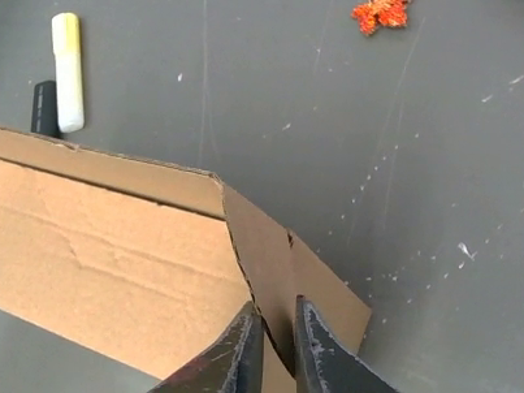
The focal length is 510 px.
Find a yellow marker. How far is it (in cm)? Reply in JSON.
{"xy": [65, 22], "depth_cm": 46.6}
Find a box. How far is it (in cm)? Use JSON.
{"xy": [126, 255], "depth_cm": 19.4}
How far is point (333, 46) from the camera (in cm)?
39.2
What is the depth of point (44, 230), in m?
0.209
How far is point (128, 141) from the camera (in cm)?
43.6
